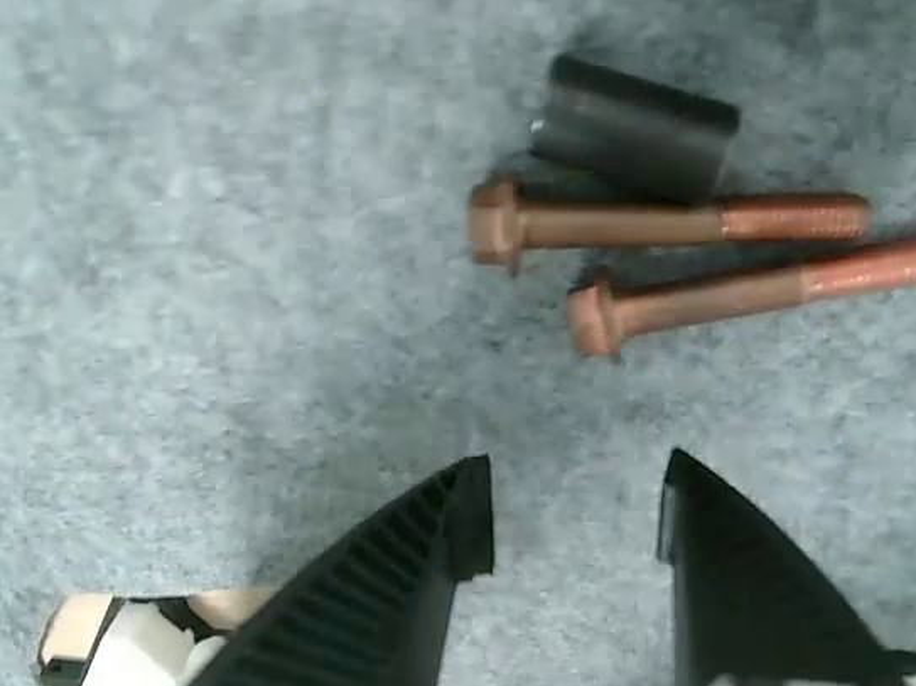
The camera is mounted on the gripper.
Compute the norm of the vector from the short sleeve seen at (x=633, y=128) to the bolt seen at (x=667, y=223). (Unit: millimeters)
Answer:
About 17 mm.
Check the length of the short sleeve seen at (x=633, y=128). (Unit: millimeters)
Answer:
About 30 mm.
Let's figure out how wide the short sleeve seen at (x=633, y=128) is. (Unit: millimeters)
Answer:
About 18 mm.
How much distance separates the camera from the short sleeve seen at (x=633, y=128) in millimeters?
Answer:
About 121 mm.
